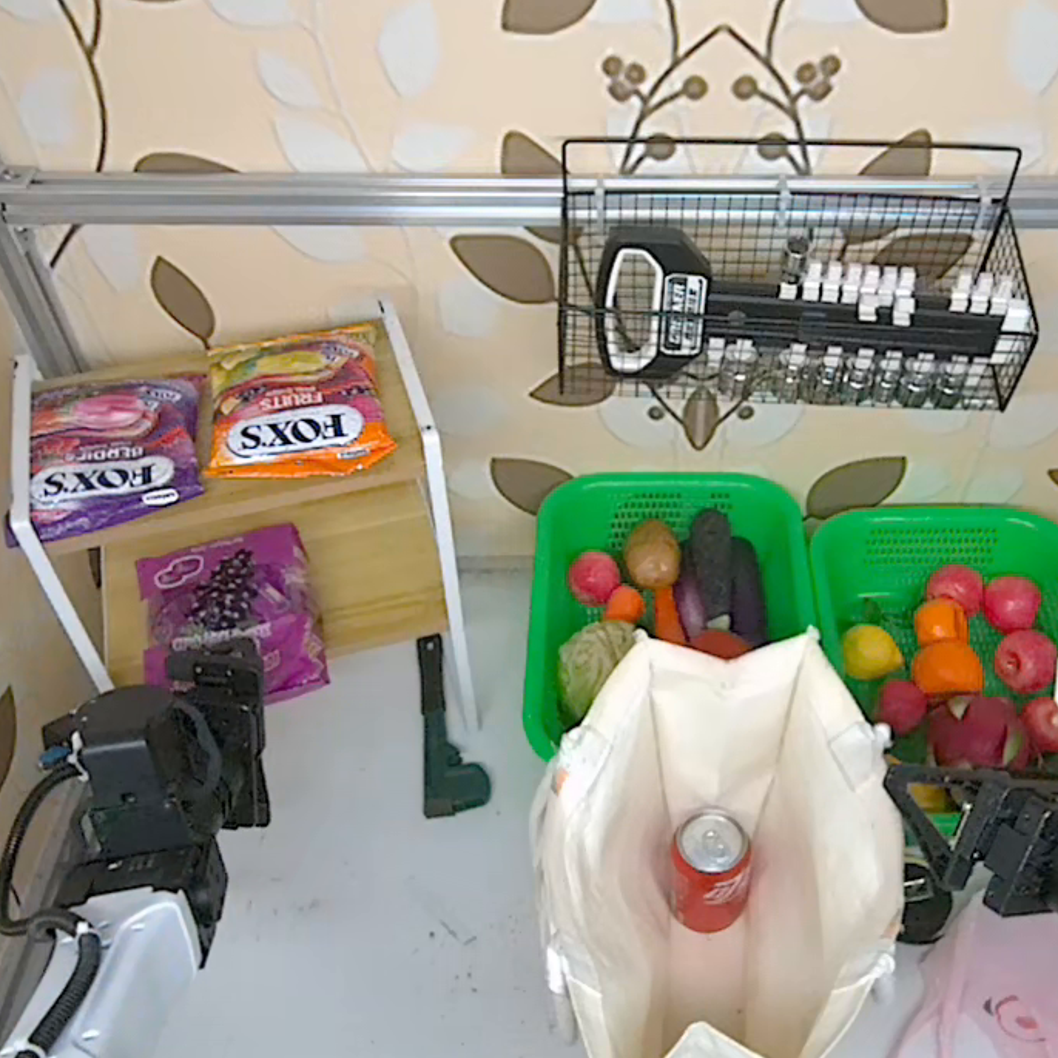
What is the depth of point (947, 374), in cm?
88.7
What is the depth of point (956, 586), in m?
1.140
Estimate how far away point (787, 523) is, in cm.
114.9
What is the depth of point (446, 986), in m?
0.932
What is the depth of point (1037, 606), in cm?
112.8
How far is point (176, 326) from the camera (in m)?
1.044
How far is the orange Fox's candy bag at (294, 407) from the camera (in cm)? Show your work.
Actual size ~ 12.4 cm
Opposite edges: (208, 419), (379, 395)
Apparent size = sqrt((379 - 208)**2 + (419 - 395)**2) = 173 px
Focal length ~ 1140 px
Distance = focal length * actual size / apparent size = 1140 * 12.4 / 173 = 81.7 cm
